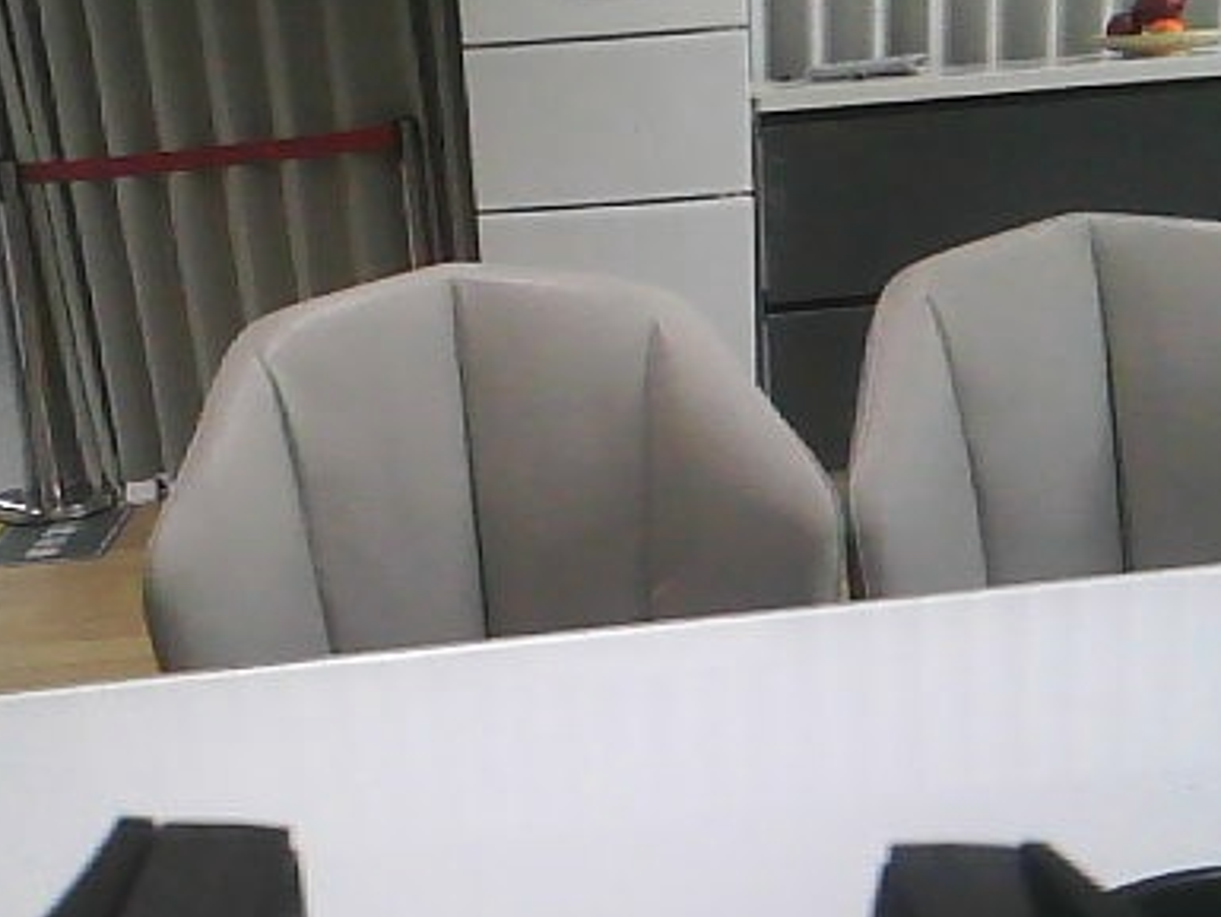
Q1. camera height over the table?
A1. approximately 32.6 cm

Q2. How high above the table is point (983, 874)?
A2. approximately 26.9 cm

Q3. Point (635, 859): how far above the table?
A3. approximately 0.0 cm

